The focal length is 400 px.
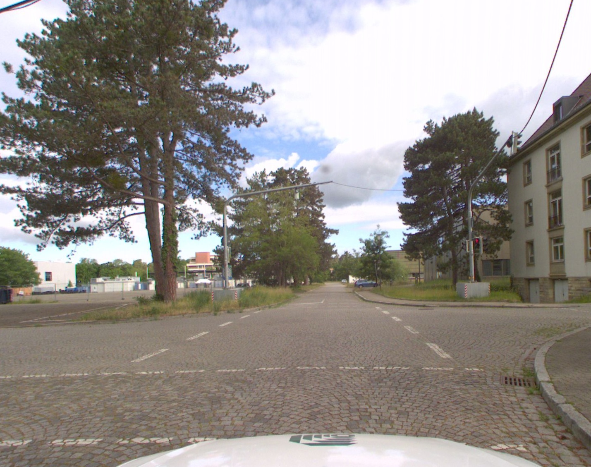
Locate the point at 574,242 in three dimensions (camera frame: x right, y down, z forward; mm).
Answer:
(19918, 638, 27688)

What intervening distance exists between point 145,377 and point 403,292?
2343 centimetres

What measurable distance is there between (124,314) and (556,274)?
3018cm

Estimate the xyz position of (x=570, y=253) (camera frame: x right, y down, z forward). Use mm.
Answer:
(19984, 1412, 28071)

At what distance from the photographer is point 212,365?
7.06 meters

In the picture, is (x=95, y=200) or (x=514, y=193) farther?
(x=514, y=193)

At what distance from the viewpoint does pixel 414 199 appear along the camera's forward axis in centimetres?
3968

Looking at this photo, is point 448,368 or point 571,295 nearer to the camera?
point 448,368

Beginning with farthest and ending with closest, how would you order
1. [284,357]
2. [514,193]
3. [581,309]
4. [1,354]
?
1. [514,193]
2. [581,309]
3. [1,354]
4. [284,357]

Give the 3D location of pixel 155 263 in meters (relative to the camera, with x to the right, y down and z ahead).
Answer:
(-8.27, 1.85, 24.25)

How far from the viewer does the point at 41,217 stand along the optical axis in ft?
74.3

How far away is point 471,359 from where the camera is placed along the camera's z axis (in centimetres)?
692

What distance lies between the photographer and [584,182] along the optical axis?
26789mm

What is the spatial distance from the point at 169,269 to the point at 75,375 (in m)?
16.8

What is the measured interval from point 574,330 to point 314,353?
22.3 ft

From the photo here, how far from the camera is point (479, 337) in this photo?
9.03m

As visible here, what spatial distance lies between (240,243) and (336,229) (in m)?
19.0

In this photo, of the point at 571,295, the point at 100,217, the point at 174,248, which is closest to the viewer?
the point at 174,248

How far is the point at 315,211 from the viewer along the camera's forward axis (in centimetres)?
6635

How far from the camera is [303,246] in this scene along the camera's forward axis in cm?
5596

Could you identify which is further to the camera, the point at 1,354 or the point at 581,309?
the point at 581,309

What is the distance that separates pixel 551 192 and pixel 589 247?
6.39m

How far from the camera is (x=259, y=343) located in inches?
369
